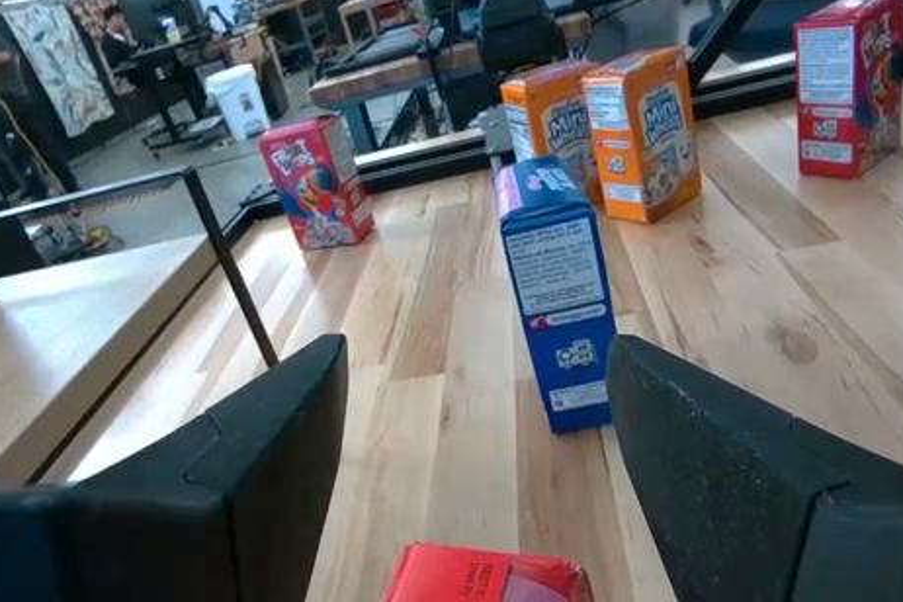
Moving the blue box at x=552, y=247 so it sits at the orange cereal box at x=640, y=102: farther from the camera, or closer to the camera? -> farther
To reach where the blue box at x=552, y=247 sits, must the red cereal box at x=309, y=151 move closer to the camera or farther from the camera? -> closer
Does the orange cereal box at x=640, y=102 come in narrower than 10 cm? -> yes
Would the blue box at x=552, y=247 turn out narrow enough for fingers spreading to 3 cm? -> no
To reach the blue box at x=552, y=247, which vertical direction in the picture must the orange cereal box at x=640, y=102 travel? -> down
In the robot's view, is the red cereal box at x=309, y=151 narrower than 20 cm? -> yes
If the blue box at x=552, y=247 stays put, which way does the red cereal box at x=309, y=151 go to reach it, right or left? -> right
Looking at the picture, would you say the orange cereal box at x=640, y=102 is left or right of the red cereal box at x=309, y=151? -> right
